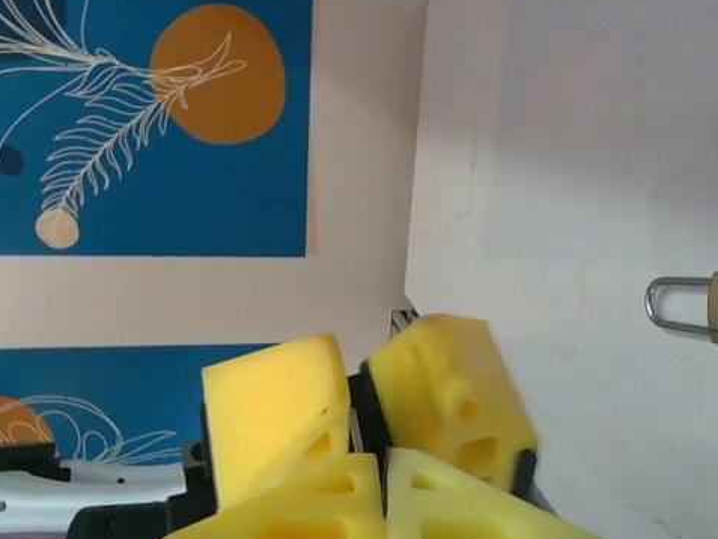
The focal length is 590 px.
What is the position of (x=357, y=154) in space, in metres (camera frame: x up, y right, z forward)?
(0.148, -0.001, 0.761)

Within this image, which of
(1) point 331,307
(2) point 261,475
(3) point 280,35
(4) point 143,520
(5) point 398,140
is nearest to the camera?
(2) point 261,475

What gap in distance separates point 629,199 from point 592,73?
0.283 feet

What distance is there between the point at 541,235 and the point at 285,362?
1.061 feet

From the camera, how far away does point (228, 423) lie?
121 millimetres

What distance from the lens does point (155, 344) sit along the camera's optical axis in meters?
0.799

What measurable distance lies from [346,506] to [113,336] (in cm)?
78.8

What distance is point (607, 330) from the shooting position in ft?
1.078

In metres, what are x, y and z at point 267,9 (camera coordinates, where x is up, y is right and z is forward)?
(0.307, -0.108, 0.700)

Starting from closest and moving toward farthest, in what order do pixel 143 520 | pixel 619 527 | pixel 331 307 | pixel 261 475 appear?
1. pixel 261 475
2. pixel 143 520
3. pixel 619 527
4. pixel 331 307

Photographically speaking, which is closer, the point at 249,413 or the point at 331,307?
the point at 249,413

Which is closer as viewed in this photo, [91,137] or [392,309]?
[91,137]

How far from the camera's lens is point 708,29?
25.3 cm

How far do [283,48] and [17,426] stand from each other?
24.14 inches

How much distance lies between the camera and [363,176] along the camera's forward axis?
30.32 inches

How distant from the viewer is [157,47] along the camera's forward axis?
69.6 centimetres

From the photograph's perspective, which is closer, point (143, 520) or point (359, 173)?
point (143, 520)

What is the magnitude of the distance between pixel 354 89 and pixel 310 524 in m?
0.714

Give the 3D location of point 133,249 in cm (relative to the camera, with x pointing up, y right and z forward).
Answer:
(2.6, -28.7, 75.9)

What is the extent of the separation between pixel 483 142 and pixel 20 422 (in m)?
0.713

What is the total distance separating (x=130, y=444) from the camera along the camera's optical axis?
0.838m

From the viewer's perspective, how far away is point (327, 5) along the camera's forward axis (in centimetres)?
70.7

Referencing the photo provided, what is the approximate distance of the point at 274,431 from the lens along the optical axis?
0.373 ft
